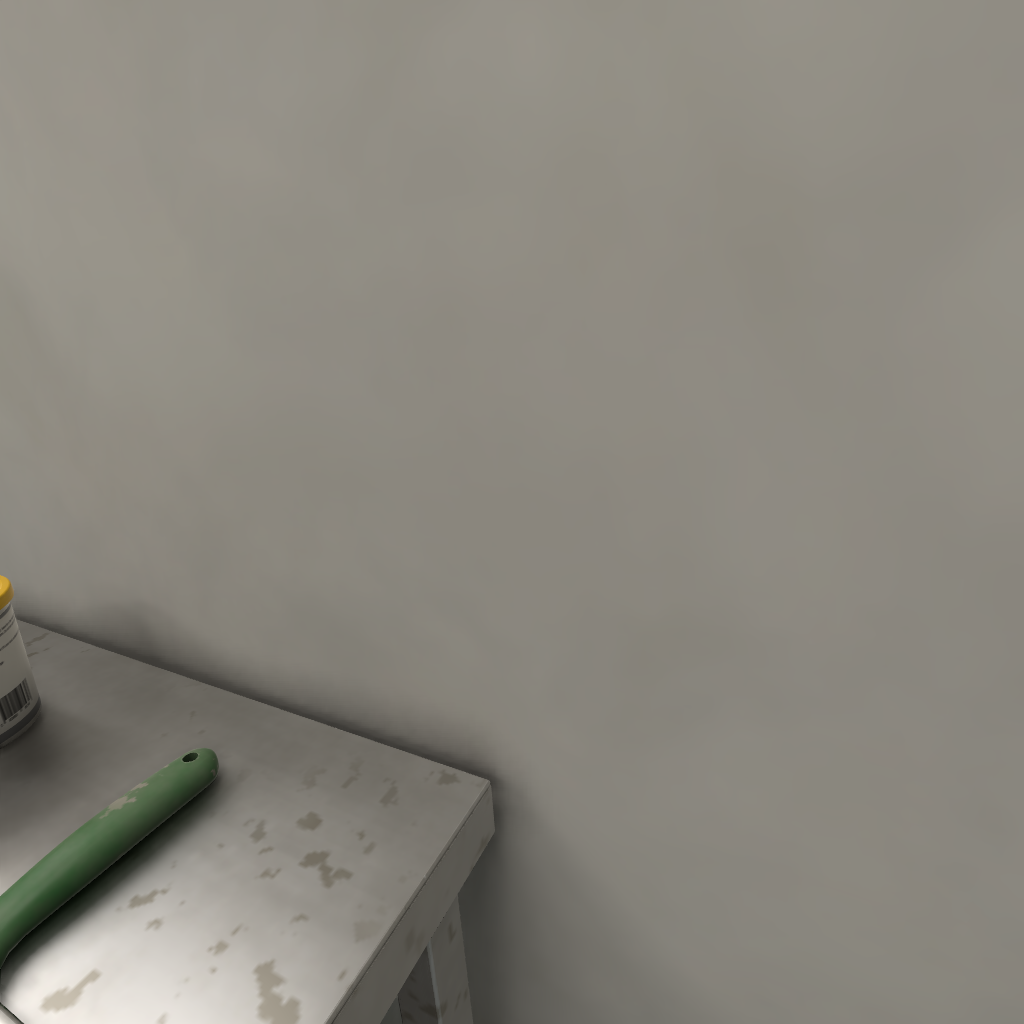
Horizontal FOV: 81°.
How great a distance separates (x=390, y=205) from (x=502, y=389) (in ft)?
0.355

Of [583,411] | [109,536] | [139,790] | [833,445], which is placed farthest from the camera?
[109,536]

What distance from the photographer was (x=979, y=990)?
0.300 m

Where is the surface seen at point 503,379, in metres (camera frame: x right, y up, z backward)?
(-0.004, 0.068, -0.305)

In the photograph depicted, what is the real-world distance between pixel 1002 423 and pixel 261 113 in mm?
375

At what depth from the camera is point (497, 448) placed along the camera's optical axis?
12.61 inches

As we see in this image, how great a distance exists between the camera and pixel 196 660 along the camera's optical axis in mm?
531

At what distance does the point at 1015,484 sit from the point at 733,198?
0.503 feet

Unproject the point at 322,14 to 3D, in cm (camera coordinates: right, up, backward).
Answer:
(-9.0, 23.8, -28.4)

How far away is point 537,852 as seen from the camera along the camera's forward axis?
41.3 centimetres

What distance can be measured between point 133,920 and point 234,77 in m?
0.448

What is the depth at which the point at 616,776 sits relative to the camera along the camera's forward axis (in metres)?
0.359

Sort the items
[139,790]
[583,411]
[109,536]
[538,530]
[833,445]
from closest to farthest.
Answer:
1. [833,445]
2. [583,411]
3. [538,530]
4. [139,790]
5. [109,536]

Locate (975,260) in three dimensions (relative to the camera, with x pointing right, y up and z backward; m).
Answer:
(0.163, 0.088, -0.209)

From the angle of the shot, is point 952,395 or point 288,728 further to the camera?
point 288,728

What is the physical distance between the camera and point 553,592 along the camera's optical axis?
1.099 ft

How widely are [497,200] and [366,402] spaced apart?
134 mm

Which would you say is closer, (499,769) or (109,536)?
(499,769)

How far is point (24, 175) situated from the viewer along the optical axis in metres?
0.418

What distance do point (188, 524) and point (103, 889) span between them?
9.62 inches

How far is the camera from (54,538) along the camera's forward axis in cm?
57.2

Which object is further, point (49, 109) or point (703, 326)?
point (49, 109)

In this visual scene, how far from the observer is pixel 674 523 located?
290 mm
